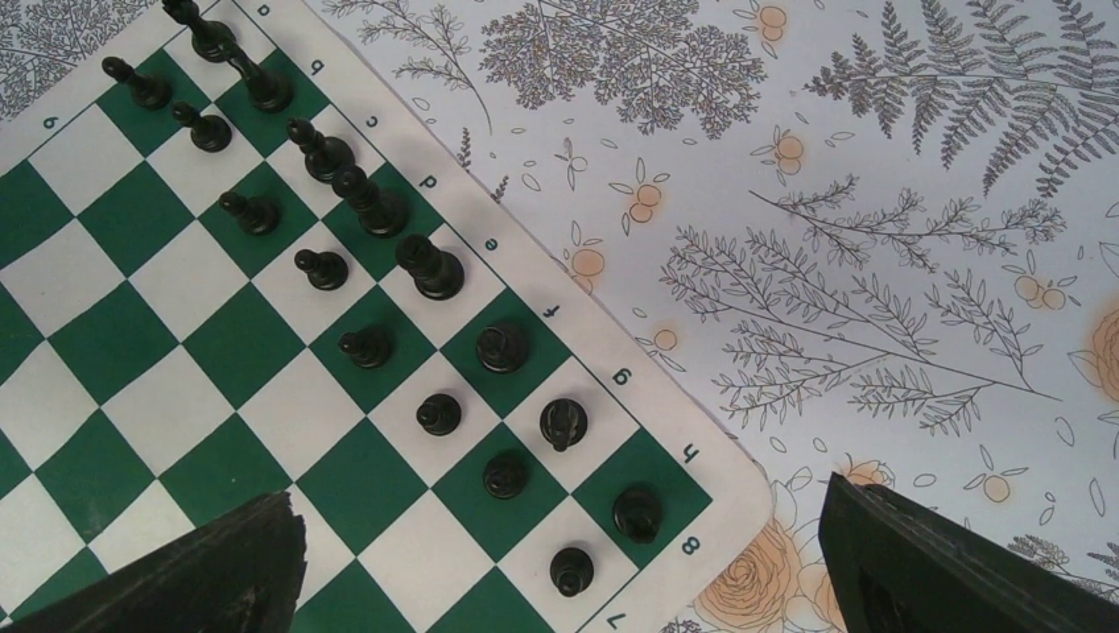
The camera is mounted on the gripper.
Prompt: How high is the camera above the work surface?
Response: The camera is at 21.9 centimetres.

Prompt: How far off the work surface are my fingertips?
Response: I'd estimate 12.0 centimetres.

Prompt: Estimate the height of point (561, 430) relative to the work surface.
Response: Its height is 1.7 centimetres.

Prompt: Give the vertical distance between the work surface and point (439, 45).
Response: It's 0.0 centimetres up.

